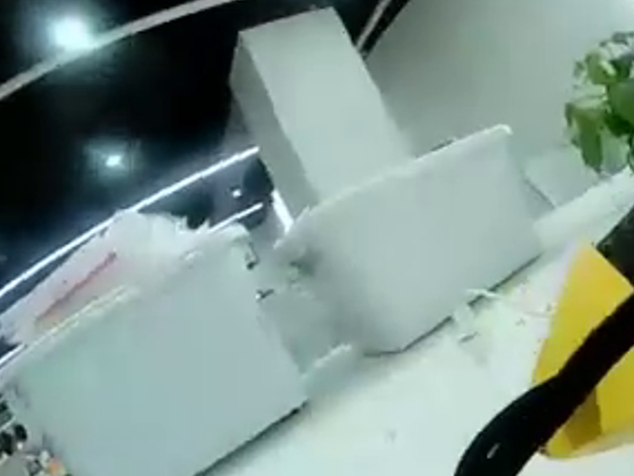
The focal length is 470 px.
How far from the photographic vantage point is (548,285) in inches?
22.39

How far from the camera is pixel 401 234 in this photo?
672mm

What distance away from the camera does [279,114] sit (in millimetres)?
2999

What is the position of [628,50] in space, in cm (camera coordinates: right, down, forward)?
(58.2, -40.3, 73.2)

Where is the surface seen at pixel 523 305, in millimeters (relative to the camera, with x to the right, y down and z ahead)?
(261, 85, 550)

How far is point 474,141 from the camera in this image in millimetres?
718

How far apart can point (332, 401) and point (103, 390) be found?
32.3 cm

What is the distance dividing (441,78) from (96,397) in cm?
368.3

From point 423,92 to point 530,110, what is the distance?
121.4 cm

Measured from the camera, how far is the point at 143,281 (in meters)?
0.591

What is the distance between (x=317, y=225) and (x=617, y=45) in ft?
2.309

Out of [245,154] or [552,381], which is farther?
[245,154]

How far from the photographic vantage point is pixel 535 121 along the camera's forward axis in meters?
2.932

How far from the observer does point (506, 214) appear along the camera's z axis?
2.399ft

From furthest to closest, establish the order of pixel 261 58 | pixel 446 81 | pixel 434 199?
pixel 446 81 → pixel 261 58 → pixel 434 199

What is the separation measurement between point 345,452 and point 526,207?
53.7cm

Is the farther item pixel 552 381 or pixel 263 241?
pixel 263 241

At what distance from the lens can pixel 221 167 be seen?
531.6 cm

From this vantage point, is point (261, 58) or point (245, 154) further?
point (245, 154)

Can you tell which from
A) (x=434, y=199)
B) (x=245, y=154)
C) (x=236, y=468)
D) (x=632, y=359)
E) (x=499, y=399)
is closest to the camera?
(x=632, y=359)

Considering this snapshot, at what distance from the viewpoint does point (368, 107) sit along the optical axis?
3.168 metres

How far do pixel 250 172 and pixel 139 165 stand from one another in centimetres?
143.5

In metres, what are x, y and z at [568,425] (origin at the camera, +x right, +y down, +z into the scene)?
(0.060, 0.047, 0.097)
